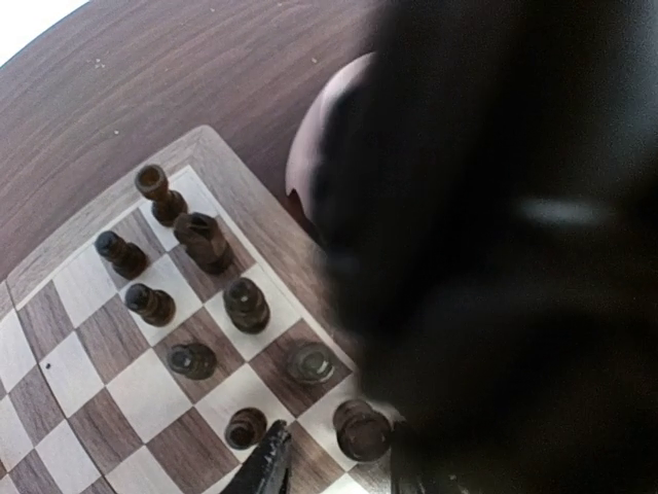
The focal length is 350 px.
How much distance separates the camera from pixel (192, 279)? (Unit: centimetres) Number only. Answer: 14
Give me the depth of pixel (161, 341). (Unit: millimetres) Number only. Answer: 131
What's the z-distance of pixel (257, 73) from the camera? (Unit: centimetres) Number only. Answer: 22
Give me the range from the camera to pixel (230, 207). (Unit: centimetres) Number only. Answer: 15
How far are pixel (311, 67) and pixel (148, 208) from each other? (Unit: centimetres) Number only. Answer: 15
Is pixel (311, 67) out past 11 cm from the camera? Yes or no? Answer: Yes
